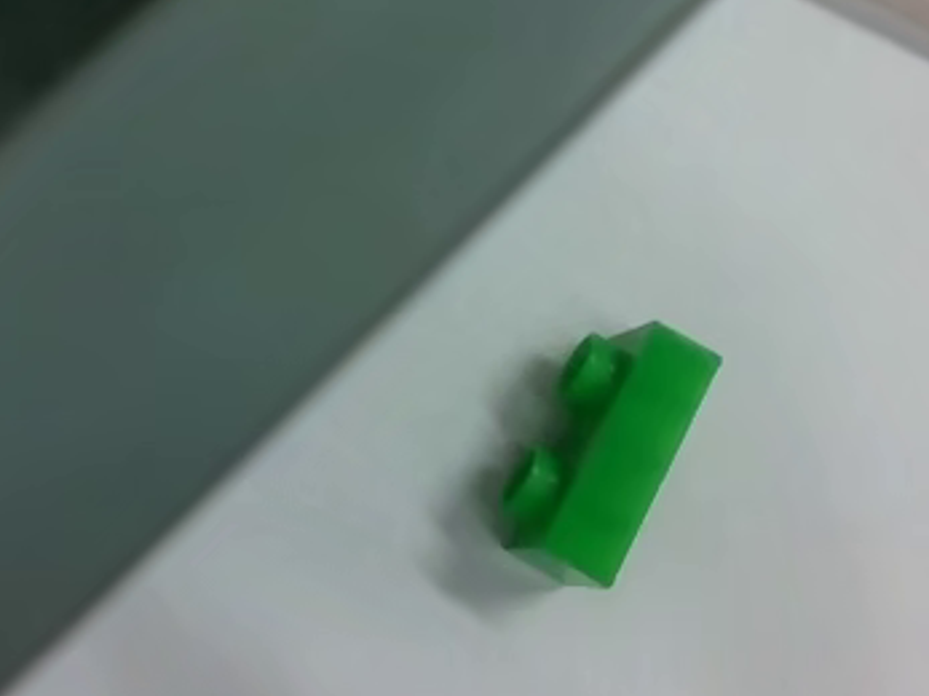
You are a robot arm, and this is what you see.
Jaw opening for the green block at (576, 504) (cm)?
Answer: 1.4 centimetres
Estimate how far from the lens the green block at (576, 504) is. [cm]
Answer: 19.3 centimetres
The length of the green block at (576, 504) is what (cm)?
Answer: 3.3 centimetres
